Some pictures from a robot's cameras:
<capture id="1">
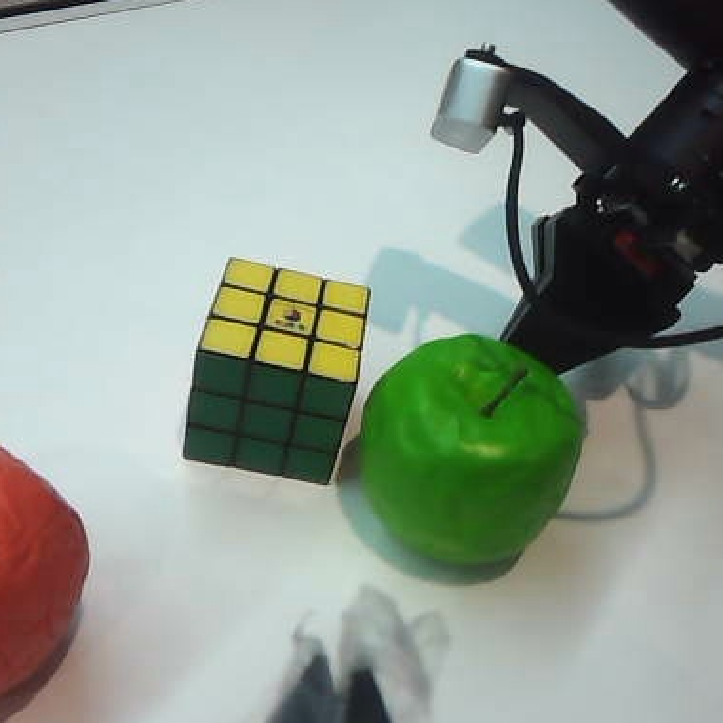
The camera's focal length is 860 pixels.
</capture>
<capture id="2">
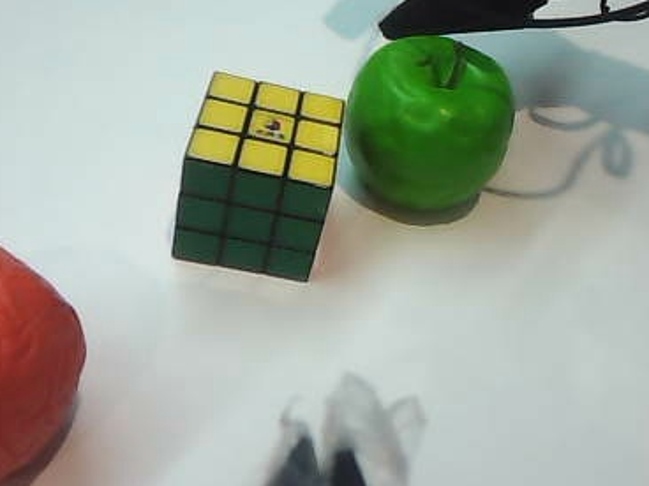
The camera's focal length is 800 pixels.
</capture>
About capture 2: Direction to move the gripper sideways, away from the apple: left.
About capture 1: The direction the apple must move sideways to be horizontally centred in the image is left.
